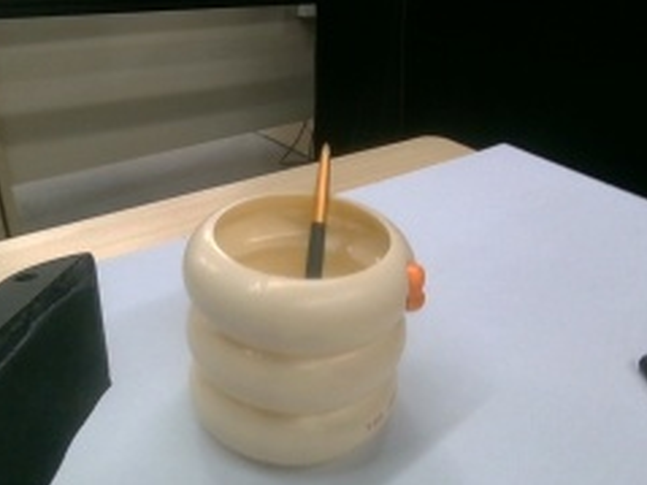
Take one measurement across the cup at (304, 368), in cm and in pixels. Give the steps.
Actual size ≈ 12.3 cm
Opposite edges: (304, 196), (304, 461)
Size in pixels = 461 - 196 = 265 px
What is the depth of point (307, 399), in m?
0.243
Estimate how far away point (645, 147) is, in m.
1.029
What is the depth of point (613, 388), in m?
0.328
